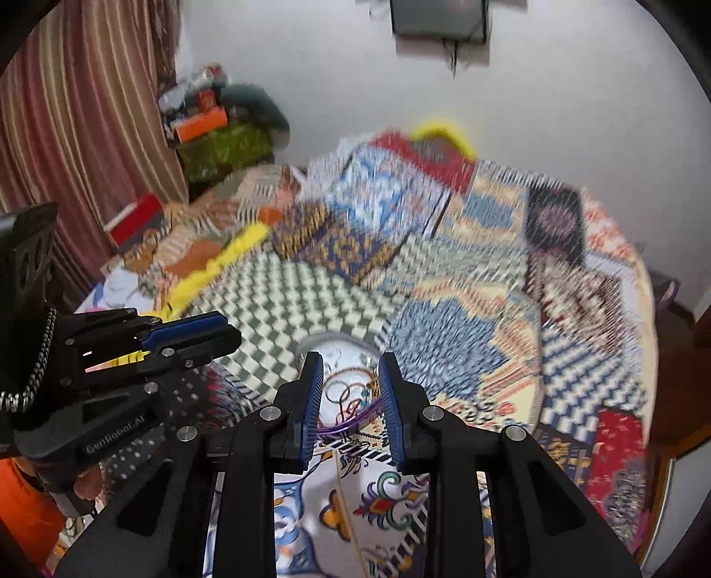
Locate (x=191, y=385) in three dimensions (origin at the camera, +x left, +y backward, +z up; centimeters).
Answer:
(17.9, -27.0, -10.6)

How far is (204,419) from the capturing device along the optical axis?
0.235 m

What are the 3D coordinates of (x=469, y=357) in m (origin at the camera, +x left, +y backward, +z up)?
(-0.121, -0.246, -0.062)

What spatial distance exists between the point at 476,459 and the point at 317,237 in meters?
0.416

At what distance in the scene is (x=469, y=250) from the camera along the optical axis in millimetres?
421

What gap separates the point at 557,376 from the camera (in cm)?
20.6

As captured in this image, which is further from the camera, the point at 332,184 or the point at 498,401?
the point at 332,184

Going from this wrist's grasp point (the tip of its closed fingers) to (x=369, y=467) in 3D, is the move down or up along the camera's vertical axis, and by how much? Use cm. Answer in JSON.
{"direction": "down", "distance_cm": 9.5}

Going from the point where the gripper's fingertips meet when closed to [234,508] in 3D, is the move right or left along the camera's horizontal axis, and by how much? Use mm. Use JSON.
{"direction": "left", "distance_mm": 25}

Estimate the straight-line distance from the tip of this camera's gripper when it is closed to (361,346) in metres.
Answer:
0.131

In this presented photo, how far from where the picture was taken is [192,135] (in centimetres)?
109.9

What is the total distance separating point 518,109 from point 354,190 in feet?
3.264

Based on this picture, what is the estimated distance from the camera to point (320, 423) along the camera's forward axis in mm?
213

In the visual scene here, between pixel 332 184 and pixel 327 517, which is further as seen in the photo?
pixel 332 184

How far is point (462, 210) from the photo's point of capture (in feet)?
1.649

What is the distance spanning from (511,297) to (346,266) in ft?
0.755

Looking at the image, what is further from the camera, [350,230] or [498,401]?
[350,230]

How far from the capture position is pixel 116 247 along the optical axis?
0.845m

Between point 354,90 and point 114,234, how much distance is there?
4.236 ft

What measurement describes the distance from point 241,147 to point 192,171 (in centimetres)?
37.6

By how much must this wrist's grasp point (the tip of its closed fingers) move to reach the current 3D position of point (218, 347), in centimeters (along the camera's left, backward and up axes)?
(7.6, -1.7, 0.5)

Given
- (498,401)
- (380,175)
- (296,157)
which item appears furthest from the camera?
(296,157)

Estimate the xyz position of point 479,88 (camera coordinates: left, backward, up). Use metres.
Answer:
(-0.573, -0.830, 0.882)

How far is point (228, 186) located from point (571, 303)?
116.4cm

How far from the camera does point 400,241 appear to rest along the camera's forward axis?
45.0cm

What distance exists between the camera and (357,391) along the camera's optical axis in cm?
23.1

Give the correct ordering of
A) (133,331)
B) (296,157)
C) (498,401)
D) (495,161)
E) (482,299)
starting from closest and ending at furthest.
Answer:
(133,331)
(498,401)
(482,299)
(495,161)
(296,157)
